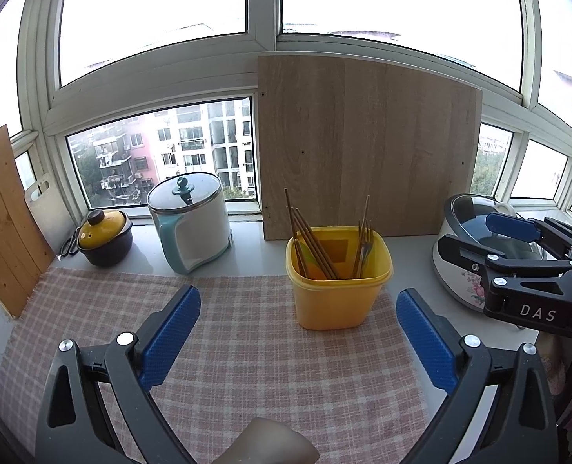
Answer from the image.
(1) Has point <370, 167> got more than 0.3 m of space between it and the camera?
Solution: yes
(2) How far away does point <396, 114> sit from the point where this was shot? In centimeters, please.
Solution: It's roughly 42.8 cm from the lens.
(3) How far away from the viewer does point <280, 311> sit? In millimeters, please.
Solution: About 413 mm.
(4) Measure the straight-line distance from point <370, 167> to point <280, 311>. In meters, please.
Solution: approx 0.348 m
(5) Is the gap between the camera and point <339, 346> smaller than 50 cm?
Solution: yes
